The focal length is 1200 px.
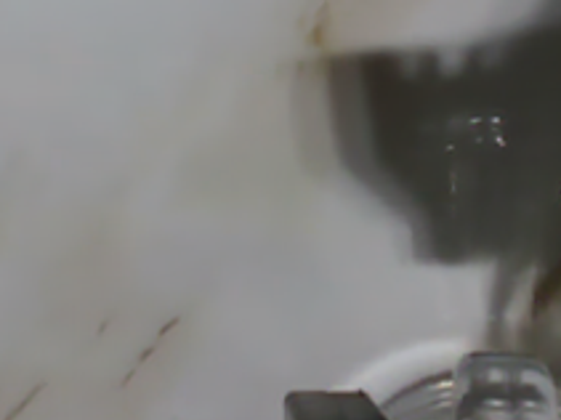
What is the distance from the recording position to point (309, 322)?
12.62 inches

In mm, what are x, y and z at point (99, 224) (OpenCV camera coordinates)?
(-47, 4, 315)

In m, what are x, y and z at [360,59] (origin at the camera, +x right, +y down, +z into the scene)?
(0.019, -0.036, 0.288)

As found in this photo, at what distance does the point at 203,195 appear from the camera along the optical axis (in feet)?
1.008

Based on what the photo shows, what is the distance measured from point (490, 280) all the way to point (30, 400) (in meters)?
0.133

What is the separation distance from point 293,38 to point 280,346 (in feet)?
0.282

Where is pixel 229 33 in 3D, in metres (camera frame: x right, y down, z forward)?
(-0.012, -0.042, 0.288)

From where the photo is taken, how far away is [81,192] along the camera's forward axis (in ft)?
1.021

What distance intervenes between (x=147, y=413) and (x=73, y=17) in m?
0.116

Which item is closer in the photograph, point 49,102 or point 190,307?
point 49,102

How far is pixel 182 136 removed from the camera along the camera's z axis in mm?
301

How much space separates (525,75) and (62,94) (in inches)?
4.40

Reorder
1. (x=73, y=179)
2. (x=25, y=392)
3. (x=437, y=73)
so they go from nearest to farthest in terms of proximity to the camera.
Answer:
(x=437, y=73) → (x=73, y=179) → (x=25, y=392)

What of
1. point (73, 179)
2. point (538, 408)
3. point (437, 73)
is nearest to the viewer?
point (538, 408)

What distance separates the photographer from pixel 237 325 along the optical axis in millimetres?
323

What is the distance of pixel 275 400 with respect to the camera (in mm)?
332

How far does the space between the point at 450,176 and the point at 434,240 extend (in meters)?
0.018

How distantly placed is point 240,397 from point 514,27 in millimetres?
124

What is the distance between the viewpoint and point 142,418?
340 mm

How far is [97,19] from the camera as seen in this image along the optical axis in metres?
0.290

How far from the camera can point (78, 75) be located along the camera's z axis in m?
0.297

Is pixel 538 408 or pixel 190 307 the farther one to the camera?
pixel 190 307
